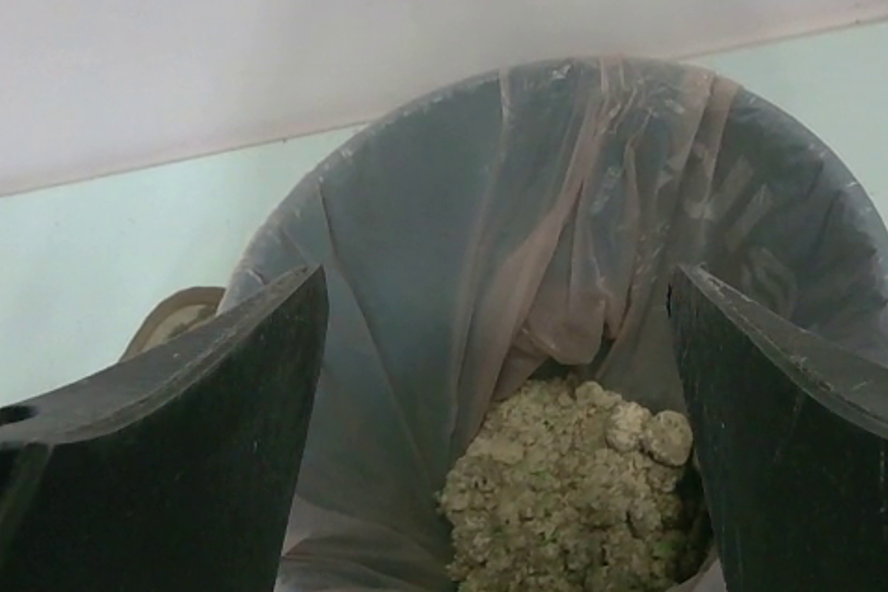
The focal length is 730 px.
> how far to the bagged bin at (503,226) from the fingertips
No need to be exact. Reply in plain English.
Distance from the fingertips to the bagged bin at (503,226): 8 in.
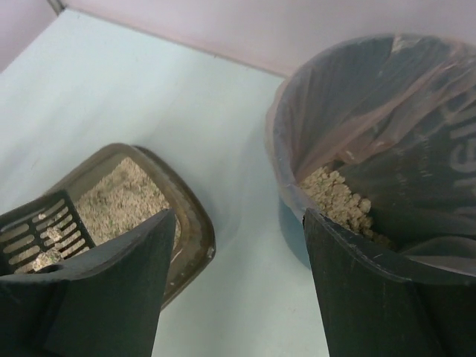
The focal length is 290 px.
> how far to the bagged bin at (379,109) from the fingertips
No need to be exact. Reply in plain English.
Distance from the fingertips to the bagged bin at (379,109): 10 in.
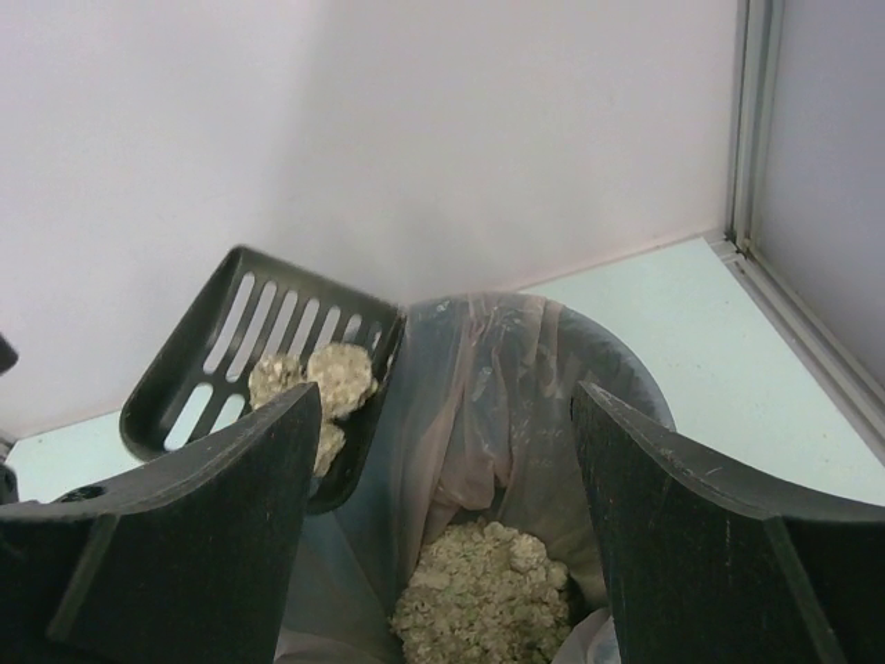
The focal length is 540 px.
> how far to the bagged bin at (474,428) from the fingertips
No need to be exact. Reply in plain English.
Distance from the fingertips to the bagged bin at (474,428): 8 in.
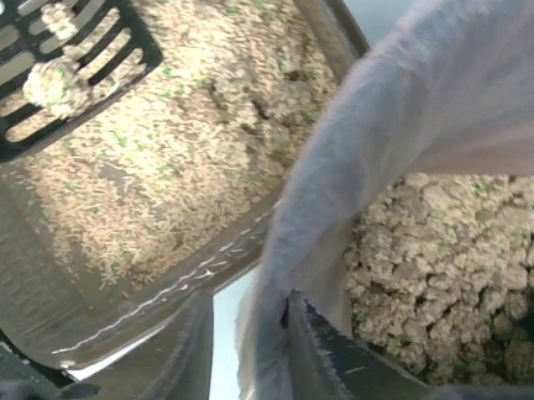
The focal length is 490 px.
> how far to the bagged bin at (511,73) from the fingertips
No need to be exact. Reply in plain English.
Distance from the fingertips to the bagged bin at (511,73): 5 in.
